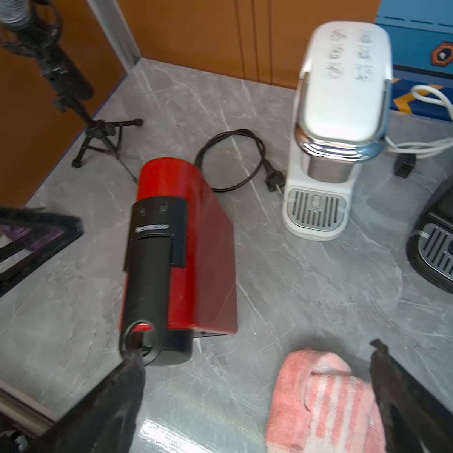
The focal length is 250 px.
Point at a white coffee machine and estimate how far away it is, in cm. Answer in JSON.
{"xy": [340, 110], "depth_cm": 26.4}
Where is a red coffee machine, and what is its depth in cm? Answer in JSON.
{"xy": [179, 299], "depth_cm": 24.6}
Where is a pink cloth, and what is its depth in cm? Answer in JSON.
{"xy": [325, 414], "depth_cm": 31.8}
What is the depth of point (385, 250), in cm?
44.1
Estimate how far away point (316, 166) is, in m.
0.30
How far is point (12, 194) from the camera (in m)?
0.53
